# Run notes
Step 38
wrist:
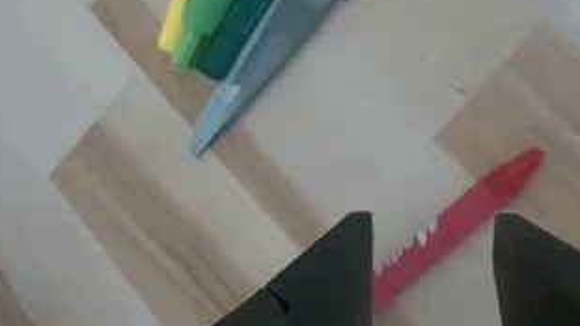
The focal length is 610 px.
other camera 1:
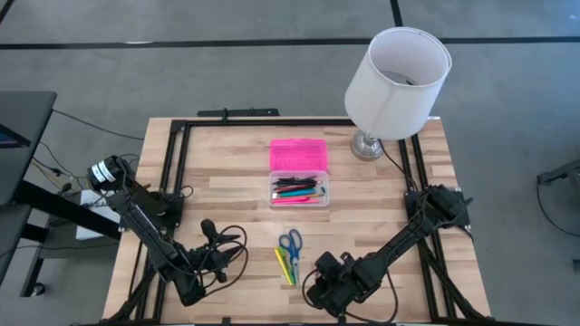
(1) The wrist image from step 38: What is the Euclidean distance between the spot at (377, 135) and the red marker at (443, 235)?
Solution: 2.9cm.
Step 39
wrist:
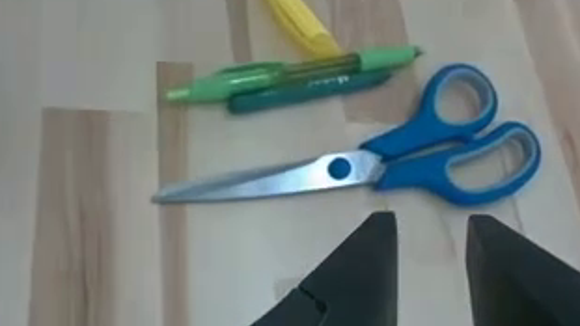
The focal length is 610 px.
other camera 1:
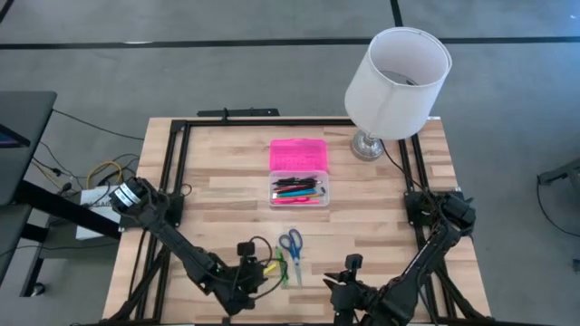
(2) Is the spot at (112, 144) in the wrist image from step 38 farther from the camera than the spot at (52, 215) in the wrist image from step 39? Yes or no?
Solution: No.
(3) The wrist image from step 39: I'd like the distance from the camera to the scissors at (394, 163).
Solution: 28.7cm.
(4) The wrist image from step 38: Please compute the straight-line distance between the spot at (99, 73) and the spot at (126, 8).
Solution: 2.0cm.
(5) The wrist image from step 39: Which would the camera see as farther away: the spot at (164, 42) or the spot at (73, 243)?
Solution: The spot at (164, 42).
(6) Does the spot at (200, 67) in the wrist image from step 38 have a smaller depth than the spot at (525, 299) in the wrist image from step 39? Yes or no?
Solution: No.
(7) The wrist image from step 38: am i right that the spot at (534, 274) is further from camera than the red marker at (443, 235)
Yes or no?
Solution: No.
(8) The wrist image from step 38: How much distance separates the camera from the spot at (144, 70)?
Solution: 17.6cm.
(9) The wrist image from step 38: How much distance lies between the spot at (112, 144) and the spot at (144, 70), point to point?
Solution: 2.3cm.
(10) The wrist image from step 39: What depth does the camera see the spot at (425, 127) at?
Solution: 29.6cm.
